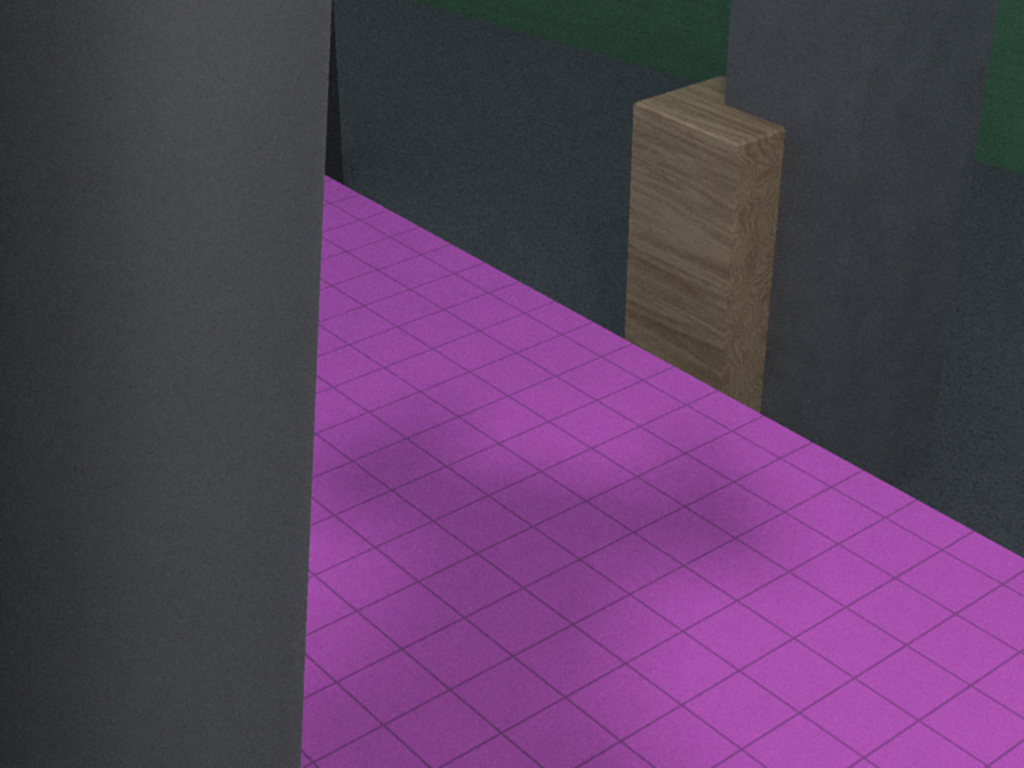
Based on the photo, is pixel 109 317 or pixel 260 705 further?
pixel 260 705

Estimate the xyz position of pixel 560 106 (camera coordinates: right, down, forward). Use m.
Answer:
(0.114, -0.652, 3.885)

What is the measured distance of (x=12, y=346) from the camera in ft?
0.80

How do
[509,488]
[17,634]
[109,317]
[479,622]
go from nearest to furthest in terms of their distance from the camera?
[109,317] < [17,634] < [479,622] < [509,488]

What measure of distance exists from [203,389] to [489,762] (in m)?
0.45

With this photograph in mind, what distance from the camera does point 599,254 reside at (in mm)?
3200

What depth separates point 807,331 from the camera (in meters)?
2.31

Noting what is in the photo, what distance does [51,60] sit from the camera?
226 mm

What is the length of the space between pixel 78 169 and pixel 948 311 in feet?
7.58

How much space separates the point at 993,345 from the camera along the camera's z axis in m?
2.89

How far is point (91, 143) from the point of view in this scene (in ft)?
0.75

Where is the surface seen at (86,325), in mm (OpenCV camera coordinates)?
(-61, -8, 239)

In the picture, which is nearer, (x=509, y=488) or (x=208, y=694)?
(x=208, y=694)

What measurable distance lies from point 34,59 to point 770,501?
64.5cm

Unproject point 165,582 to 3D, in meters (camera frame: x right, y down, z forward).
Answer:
(-0.053, 0.031, 0.255)

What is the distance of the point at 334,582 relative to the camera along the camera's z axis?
0.77m

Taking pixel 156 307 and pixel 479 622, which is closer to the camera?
pixel 156 307

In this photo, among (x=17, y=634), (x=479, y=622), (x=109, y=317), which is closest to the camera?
(x=109, y=317)

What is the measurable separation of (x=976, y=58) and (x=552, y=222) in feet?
4.06

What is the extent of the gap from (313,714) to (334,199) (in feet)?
1.74

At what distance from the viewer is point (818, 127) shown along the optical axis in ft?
7.13

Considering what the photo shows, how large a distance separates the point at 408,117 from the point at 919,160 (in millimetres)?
1808

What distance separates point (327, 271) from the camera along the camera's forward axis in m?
1.05
